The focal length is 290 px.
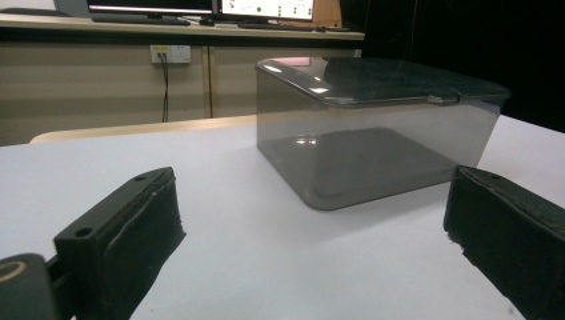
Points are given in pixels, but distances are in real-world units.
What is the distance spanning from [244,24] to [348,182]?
1.595 metres

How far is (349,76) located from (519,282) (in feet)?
0.728

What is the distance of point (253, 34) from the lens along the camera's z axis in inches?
50.17

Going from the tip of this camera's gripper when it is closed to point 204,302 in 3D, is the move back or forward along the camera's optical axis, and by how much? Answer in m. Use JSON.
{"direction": "forward", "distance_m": 0.054}

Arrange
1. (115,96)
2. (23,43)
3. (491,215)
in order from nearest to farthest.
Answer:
(491,215), (23,43), (115,96)

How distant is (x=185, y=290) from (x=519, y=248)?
16.5cm

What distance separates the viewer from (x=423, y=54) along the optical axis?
140.8 cm

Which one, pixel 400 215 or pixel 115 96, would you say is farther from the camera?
pixel 115 96

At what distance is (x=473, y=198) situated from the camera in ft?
0.262

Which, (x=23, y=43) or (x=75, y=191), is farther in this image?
(x=23, y=43)

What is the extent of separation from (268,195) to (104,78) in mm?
1287

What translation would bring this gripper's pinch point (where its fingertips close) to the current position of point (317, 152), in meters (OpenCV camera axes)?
(0.018, -0.012, 0.118)

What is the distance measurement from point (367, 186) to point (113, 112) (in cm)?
137.4

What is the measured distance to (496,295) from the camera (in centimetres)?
18.4

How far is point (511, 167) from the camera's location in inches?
14.13

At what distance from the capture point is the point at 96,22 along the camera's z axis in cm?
115.6

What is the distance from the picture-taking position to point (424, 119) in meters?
0.249

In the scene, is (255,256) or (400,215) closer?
(255,256)

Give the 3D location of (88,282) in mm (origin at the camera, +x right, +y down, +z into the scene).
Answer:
(-39, 25, 57)

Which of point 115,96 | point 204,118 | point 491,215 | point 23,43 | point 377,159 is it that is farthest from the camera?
point 204,118

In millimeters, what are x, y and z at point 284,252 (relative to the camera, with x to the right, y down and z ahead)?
(2, 66, 205)

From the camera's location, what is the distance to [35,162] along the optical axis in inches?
11.58

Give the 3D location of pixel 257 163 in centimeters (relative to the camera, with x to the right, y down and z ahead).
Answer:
(-2.7, 0.4, 32.3)

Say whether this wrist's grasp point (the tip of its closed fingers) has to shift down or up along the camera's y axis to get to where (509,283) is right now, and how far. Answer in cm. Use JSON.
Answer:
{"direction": "down", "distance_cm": 2.4}

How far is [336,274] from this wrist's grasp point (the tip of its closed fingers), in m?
0.108

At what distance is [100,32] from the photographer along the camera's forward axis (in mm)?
1144

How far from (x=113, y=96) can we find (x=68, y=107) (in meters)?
0.182
